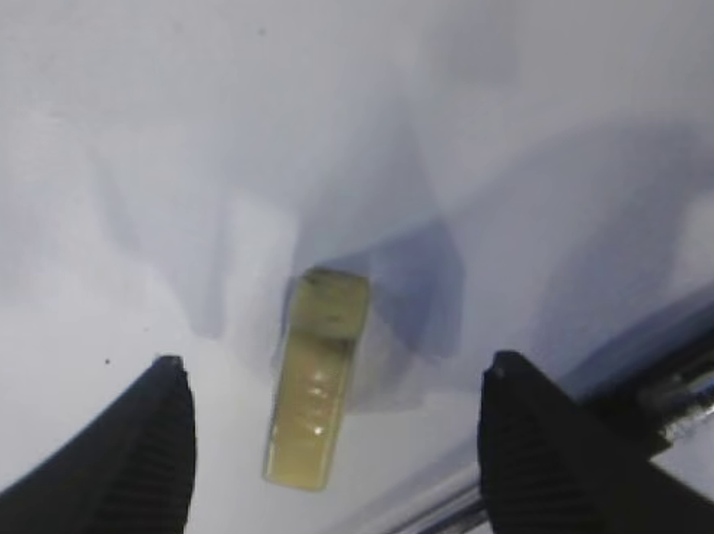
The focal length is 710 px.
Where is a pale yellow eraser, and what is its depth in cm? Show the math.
Position in the image: (317, 399)
Edge pixels: (294, 486), (337, 270)
Span in the image = √((337 − 294)² + (486 − 270)²) = 220 px
Physical span ≈ 3.8 cm
Depth = focal length × physical span / span in the image = 710 × 3.8 / 220 = 12.3 cm
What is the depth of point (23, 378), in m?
0.154
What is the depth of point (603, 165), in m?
0.116
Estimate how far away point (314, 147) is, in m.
0.123
